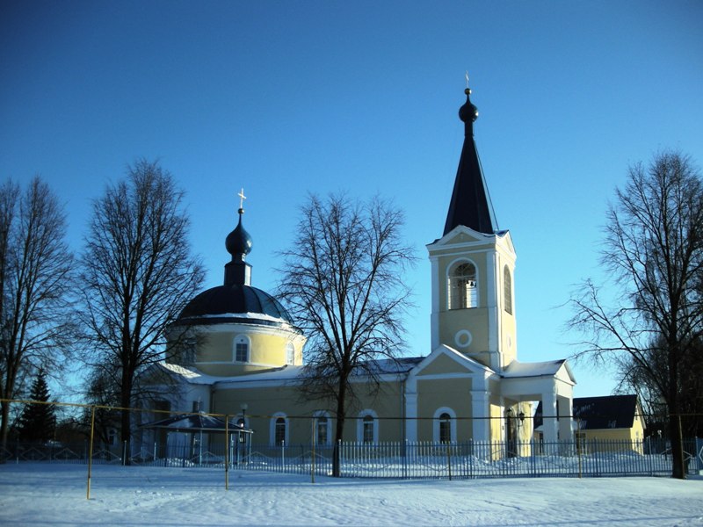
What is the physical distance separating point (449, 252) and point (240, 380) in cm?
1373

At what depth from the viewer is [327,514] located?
1398cm

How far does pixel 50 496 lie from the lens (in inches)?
620

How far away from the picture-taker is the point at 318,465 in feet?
95.1

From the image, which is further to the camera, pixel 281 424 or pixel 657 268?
pixel 281 424

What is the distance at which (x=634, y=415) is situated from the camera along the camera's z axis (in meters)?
55.5

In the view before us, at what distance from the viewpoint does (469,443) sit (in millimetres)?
24531

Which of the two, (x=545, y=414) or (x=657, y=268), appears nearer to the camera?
(x=657, y=268)

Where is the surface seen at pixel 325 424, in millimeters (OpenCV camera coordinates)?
(-1317, 8193, 37656)

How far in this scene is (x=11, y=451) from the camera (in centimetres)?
3194

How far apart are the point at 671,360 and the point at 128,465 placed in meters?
20.8

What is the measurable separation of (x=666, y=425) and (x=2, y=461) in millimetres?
31847

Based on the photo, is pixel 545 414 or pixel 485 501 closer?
pixel 485 501

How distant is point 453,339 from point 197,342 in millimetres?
12267

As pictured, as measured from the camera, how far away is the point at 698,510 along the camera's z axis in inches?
583

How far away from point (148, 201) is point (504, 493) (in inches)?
777

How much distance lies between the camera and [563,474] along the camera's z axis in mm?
23391

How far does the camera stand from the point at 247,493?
56.9ft

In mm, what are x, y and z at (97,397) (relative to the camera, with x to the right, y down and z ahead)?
(-11823, 6250, 34562)

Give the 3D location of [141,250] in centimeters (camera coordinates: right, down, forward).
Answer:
(-866, -52, 3050)

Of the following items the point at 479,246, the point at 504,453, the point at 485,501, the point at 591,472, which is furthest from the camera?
the point at 479,246

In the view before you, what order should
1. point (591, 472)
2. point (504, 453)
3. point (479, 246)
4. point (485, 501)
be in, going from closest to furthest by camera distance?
1. point (485, 501)
2. point (591, 472)
3. point (504, 453)
4. point (479, 246)

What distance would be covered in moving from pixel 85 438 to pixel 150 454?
42.0 feet
